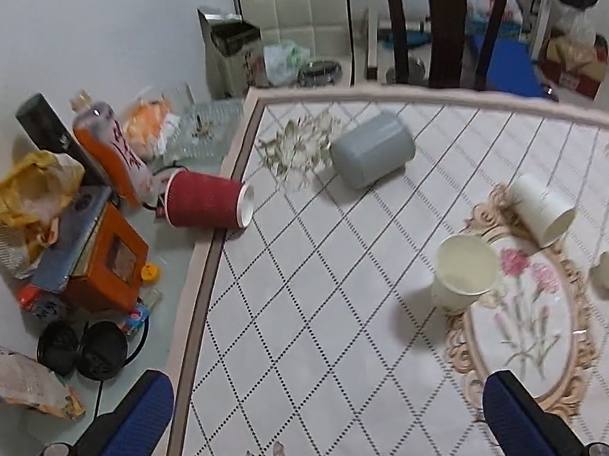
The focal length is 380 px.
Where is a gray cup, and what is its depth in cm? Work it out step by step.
Pixel: (379, 146)
Opposite edges: (337, 172), (407, 129)
Size in the image = √((407 - 337)² + (172 - 129)²) = 82 px
Actual size ≈ 11.8 cm
Distance = focal length × actual size / size in the image = 380 × 11.8 / 82 = 54.7 cm
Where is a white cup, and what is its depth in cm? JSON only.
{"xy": [468, 263], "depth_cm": 38.8}
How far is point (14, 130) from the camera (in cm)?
40.3
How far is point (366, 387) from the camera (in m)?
0.42
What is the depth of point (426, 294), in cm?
46.4
